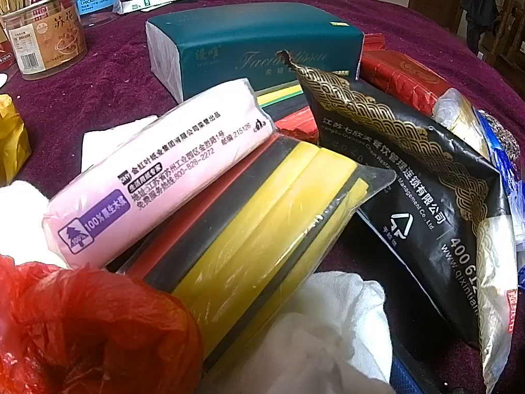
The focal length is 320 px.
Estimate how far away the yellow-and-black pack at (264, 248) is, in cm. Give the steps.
True span ≈ 3.6 cm
Edges: (200, 194), (302, 280)
Span in pixels = √((302 − 200)² + (280 − 194)²) = 133 px
Depth = focal length × true span ÷ span in pixels = 320 × 3.6 ÷ 133 = 8.7 cm
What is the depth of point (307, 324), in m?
0.078
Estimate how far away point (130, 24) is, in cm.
33.2
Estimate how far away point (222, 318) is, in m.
0.073
